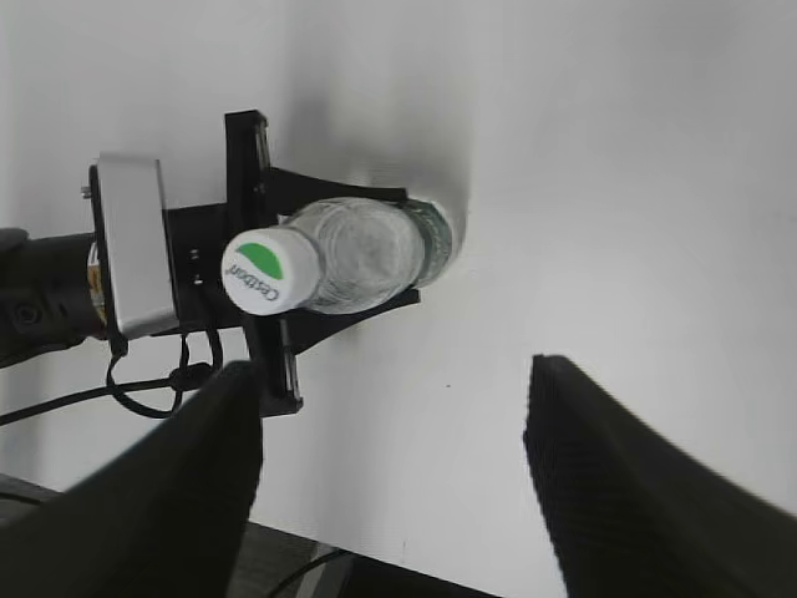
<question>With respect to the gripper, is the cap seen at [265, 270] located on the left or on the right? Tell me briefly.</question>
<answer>Left.</answer>
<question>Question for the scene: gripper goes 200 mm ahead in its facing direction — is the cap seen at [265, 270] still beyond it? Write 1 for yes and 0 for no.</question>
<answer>0</answer>
